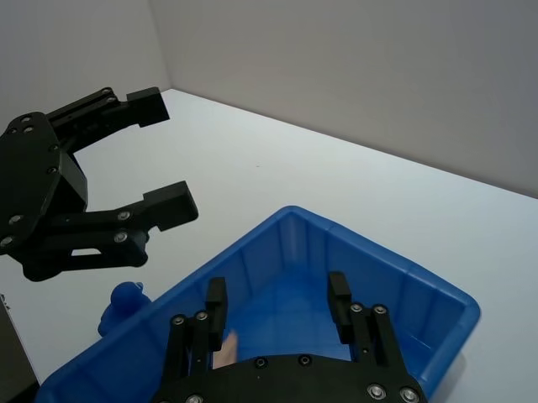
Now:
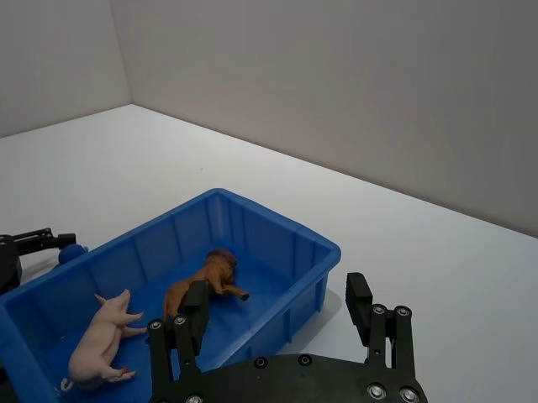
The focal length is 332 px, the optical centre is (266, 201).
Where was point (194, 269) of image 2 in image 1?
[267, 307]
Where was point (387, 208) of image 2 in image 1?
[497, 214]
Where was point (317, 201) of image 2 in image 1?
[403, 205]
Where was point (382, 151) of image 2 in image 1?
[487, 139]
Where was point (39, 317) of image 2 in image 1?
[95, 392]
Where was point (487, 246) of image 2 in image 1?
out of view
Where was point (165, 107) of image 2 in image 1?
[208, 91]
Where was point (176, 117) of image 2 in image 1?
[221, 102]
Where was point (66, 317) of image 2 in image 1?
[126, 384]
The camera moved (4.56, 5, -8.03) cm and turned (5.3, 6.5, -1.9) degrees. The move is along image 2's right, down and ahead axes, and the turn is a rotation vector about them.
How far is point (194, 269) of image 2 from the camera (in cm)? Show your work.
Match in image 1: (267, 307)
Lens distortion: small
With the camera's turn undone = (267, 307) rotated by (-5.3, -6.5, 1.9) degrees = (224, 342)
Disparity in y = 342 - 269 = 73 px
Pixels from centre = 342 - 201 = 141 px
Depth = (focal length × move down - pixels from centre × move ahead) / disparity = (332 × 5 - 141 × (-8.03)) / 73 = (1660 - (-1132.23)) / 73 = 2792.23 / 73 = 38.2 cm
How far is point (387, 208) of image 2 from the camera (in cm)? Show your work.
Match in image 1: (497, 214)
Lens distortion: small
With the camera's turn undone = (497, 214) rotated by (-5.3, -6.5, 1.9) degrees = (446, 250)
Disparity in x = 446 - 387 = 59 px
Pixels from centre = 446 - 266 = 180 px
Depth = (focal length × move right - pixels from centre × move ahead) / disparity = (332 × 4.56 - 180 × (-8.03)) / 59 = (1513.92 - (-1445.4)) / 59 = 2959.32 / 59 = 50.2 cm
